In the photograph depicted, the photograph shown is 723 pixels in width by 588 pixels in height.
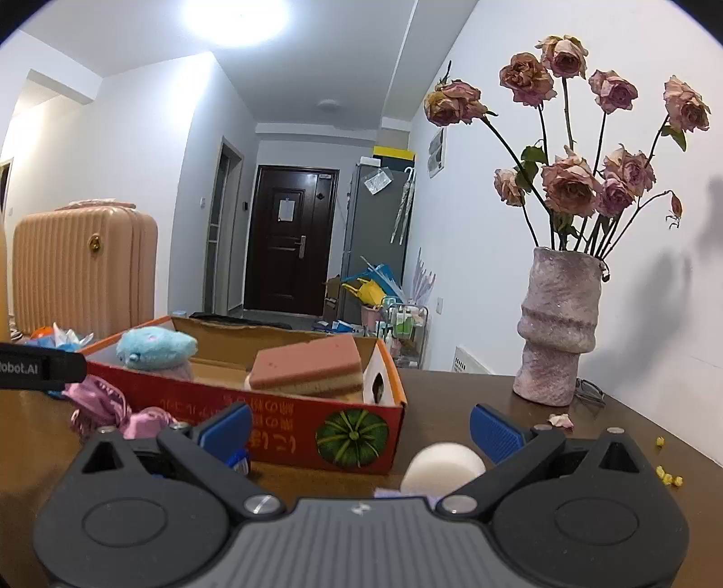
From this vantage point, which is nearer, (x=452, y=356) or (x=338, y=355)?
(x=338, y=355)

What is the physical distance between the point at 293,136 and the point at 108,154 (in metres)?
2.639

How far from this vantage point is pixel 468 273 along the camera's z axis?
145.9cm

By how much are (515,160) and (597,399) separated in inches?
16.35

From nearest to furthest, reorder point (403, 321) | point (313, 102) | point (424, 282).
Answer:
point (403, 321) < point (424, 282) < point (313, 102)

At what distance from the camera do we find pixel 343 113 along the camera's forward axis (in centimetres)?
349.3

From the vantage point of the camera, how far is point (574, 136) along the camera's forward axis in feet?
2.135

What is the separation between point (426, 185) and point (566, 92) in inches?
85.96

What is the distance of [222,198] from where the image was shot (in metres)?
3.498

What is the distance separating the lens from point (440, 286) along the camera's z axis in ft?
6.066

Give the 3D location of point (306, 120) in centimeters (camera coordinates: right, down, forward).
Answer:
(-73.6, -269.5, 378.9)

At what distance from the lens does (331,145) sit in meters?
4.164

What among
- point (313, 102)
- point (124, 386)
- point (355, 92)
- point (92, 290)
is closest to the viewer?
point (124, 386)

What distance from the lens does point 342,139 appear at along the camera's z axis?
4.114 m

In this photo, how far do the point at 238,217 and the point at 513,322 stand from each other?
378.4 cm

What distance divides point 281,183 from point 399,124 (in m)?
1.881

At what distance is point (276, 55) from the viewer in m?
2.215

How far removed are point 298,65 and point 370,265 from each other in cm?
207.3

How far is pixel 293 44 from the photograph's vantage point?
80.00 inches

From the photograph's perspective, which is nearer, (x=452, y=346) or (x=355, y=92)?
(x=452, y=346)

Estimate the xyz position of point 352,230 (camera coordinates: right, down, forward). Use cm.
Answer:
(-8.8, -84.3, 288.2)

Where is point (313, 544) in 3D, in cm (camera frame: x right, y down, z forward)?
(-0.8, 3.5, 4.5)
